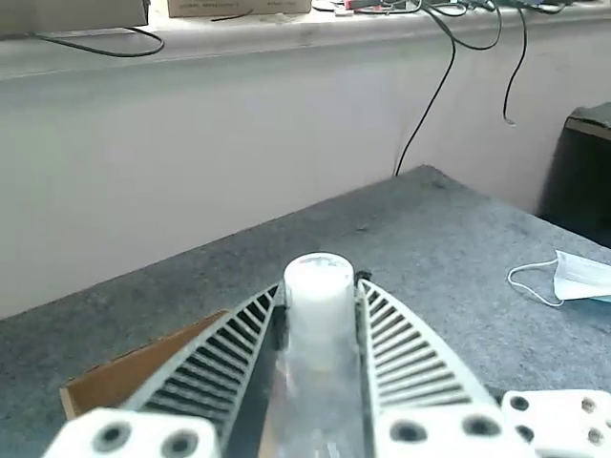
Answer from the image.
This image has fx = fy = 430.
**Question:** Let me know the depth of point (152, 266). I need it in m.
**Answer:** 0.513 metres

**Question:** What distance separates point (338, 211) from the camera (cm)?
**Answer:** 63.9 centimetres

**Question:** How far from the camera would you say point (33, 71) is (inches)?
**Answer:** 13.9 inches

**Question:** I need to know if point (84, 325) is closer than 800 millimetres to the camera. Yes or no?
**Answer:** Yes

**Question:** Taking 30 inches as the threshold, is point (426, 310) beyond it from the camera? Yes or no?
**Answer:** No

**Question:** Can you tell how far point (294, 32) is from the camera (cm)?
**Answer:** 45.3 centimetres

